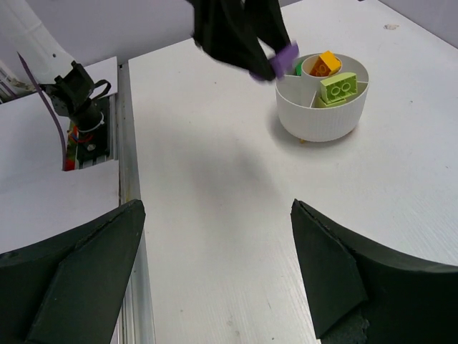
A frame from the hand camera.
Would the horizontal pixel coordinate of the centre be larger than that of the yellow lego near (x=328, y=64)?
no
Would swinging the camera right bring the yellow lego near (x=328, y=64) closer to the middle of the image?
yes
